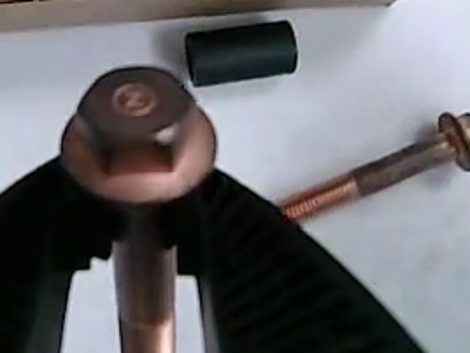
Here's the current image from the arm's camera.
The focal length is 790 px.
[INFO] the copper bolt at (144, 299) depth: 13.3 cm.
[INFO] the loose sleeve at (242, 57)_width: 1.8 cm.
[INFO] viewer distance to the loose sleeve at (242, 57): 26.9 cm.
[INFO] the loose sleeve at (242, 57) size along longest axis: 3.9 cm.
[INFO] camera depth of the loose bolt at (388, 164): 27.9 cm.
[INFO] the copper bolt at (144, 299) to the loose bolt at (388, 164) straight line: 16.7 cm.
